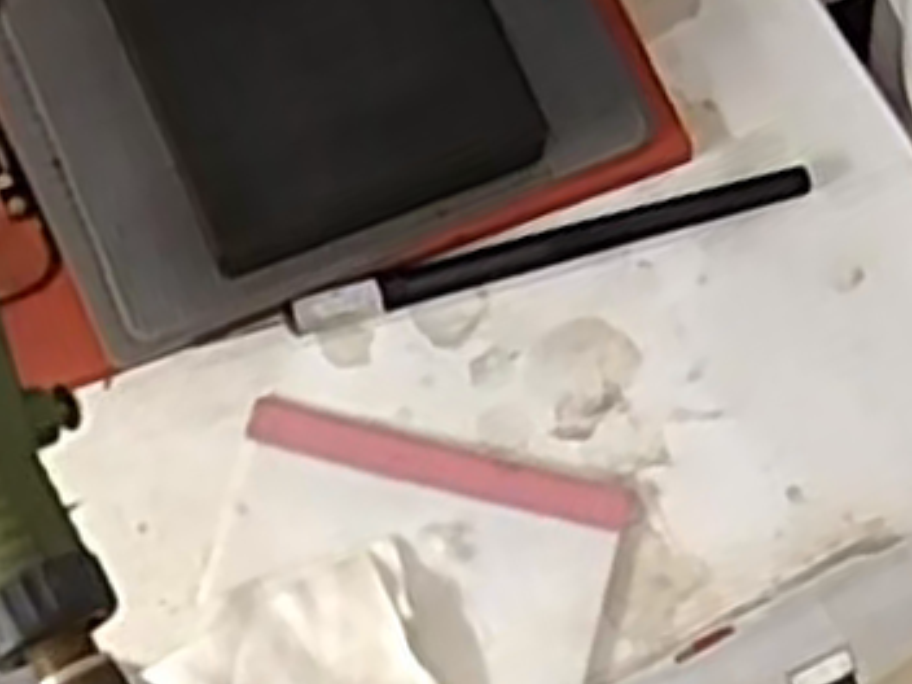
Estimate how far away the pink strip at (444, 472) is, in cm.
37.6
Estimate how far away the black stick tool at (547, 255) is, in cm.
39.2
